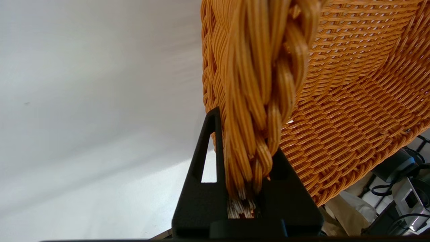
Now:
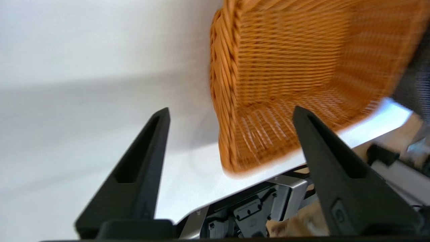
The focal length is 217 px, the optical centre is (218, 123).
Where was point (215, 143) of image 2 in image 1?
hidden
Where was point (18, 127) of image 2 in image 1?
out of view
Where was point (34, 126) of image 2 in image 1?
out of view
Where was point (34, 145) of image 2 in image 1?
out of view
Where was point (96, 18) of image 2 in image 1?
out of view
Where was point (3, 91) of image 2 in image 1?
out of view
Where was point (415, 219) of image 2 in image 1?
on the gripper
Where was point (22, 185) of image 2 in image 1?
out of view
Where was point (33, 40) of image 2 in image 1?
out of view
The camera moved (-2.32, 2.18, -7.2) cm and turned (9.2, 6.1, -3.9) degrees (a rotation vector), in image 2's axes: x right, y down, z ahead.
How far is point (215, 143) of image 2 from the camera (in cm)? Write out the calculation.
Match in image 1: hidden, so can't triangulate
Depth by eye: about 33.7 cm
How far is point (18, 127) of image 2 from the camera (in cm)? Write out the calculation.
Match in image 1: out of view, so can't triangulate
Depth by eye: about 20.0 cm
